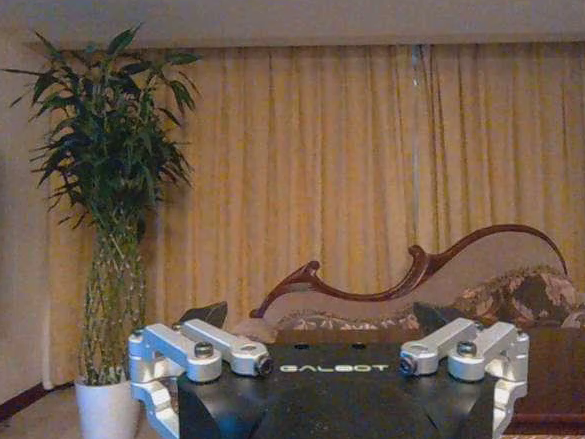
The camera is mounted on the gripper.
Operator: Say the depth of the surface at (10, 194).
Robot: The surface at (10, 194) sits about 2.38 m away.
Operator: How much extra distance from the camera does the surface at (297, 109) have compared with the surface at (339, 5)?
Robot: It's 0.58 m deeper.
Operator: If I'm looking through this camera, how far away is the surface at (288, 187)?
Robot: 2.64 m, roughly.
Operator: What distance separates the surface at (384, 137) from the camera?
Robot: The camera is 2.62 m from the surface at (384, 137).
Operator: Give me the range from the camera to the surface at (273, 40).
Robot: The camera is 2.52 m from the surface at (273, 40).
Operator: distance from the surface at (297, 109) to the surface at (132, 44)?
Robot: Straight line: 1.13 m.
